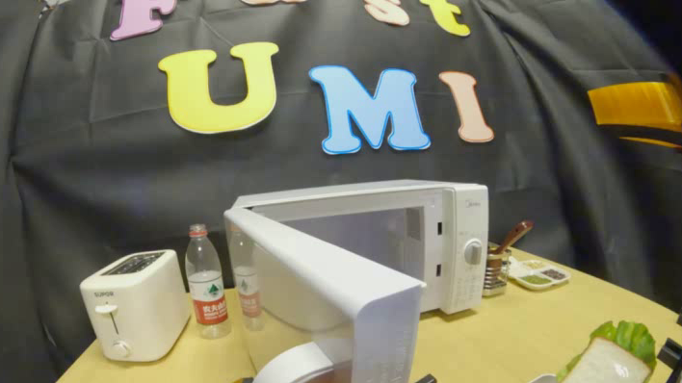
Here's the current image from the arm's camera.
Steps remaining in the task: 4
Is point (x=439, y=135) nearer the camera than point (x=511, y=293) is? No
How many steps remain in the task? 4 steps remain.
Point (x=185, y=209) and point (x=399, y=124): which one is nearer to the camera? Point (x=185, y=209)
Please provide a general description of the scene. A white microwave with its door open stands on a light-coloured table, with a toaster and a plastic bottle to its left. To its right are a utensil holder, a small compartmented tray and a piece of bread with green lettuce. Behind the table hangs a dark cloth decorated with large colourful letters.
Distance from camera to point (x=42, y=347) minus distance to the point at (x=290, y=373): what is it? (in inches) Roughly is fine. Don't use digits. Thirteen inches
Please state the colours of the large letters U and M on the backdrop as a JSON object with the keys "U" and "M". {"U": "yellow", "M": "blue"}
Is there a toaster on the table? Yes, a white toaster stands on the left side of the table.
